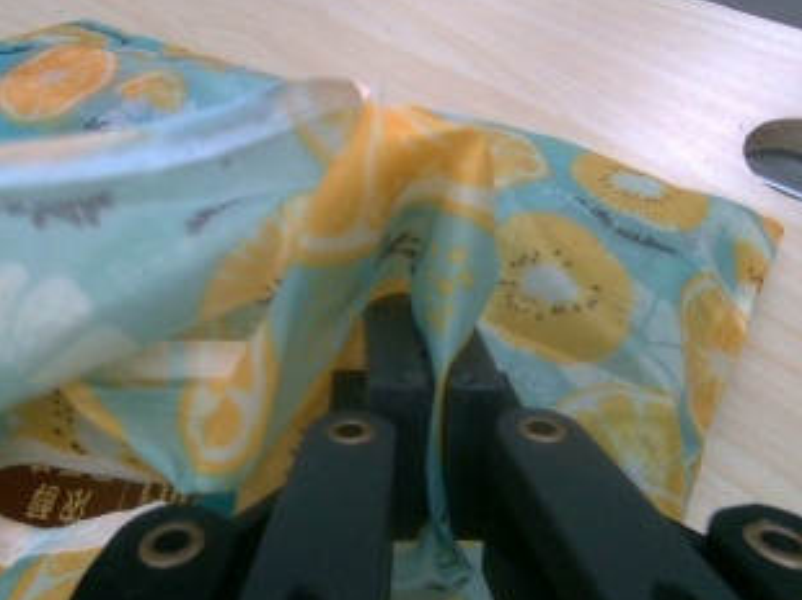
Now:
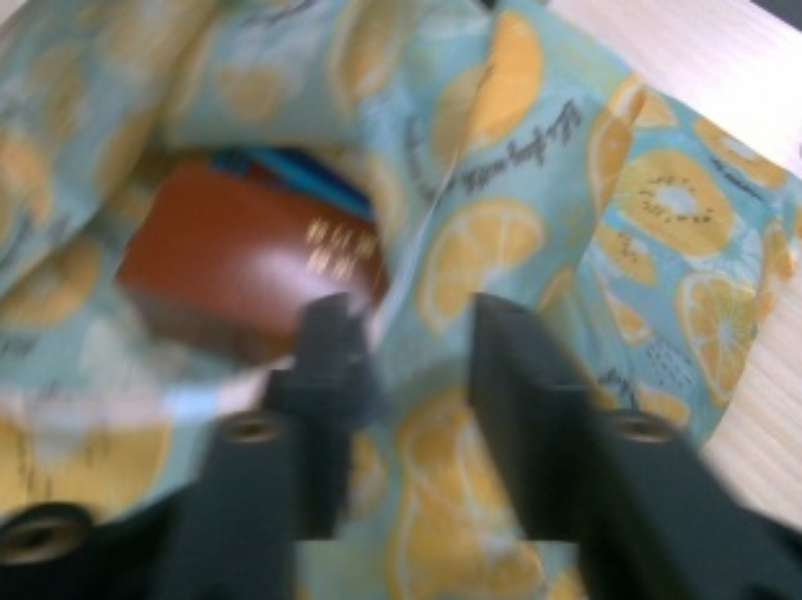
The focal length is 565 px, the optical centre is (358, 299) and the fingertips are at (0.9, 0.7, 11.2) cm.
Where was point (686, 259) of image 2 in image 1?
[567, 373]
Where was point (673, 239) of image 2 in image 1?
[549, 343]
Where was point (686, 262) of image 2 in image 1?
[566, 378]
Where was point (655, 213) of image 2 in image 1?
[522, 309]
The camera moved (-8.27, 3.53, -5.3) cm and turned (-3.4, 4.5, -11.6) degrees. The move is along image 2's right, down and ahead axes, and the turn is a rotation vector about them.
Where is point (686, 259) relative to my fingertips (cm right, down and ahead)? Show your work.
Match in image 1: (567, 373)
Lens distortion: small
Corrected for the turn = (567, 373) rotated by (3.4, -4.5, 11.6) degrees = (502, 373)
Parallax in x = 502 − 686 = -184 px
Pixels from centre = 502 − 358 = 144 px
Depth = (focal length × move right − pixels from centre × move ahead) / parallax = (565 × (-8.27) − 144 × (-5.3)) / (-184) = (-4672.55 − (-763.2)) / (-184) = -3909.35 / (-184) = 21.2 cm
Right of the camera = (x − centre x) × depth / focal length = (686 − 358) × 21.2 / 565 = 12.3 cm
Down from the camera = (y − centre y) × depth / focal length = (259 − 299) × 21.2 / 565 = -1.5 cm
Offset = (right, down, depth) − fingertips = (12.3, -1.5, 21.2) − (0.9, 0.7, 11.2) = (11.4, -2.2, 10.0) cm
Between the fingers? no
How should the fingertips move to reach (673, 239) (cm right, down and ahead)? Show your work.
Match in image 1: (549, 343)
Lens distortion: small
Corrected for the turn = (549, 343) rotated by (3.4, -4.5, 11.6) degrees = (491, 341)
Parallax in x = 491 − 673 = -182 px
Pixels from centre = 491 − 358 = 133 px
Depth = (focal length × move right − pixels from centre × move ahead) / parallax = (565 × (-8.27) − 133 × (-5.3)) / (-182) = (-4672.55 − (-704.9)) / (-182) = -3967.65 / (-182) = 21.8 cm
Right of the camera = (x − centre x) × depth / focal length = (673 − 358) × 21.8 / 565 = 12.2 cm
Down from the camera = (y − centre y) × depth / focal length = (239 − 299) × 21.8 / 565 = -2.3 cm
Offset = (right, down, depth) − fingertips = (12.2, -2.3, 21.8) − (0.9, 0.7, 11.2) = (11.3, -3.0, 10.6) cm
Between the fingers? no
